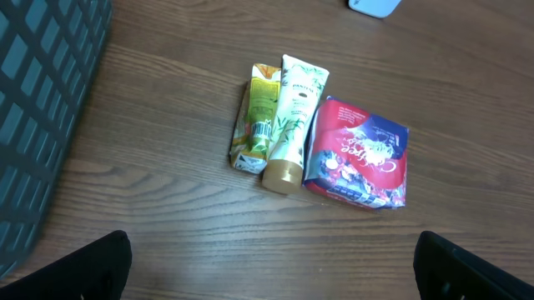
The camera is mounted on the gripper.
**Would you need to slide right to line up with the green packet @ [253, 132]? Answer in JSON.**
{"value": false}

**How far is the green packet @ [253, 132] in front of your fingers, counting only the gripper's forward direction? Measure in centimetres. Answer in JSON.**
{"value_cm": 21.8}

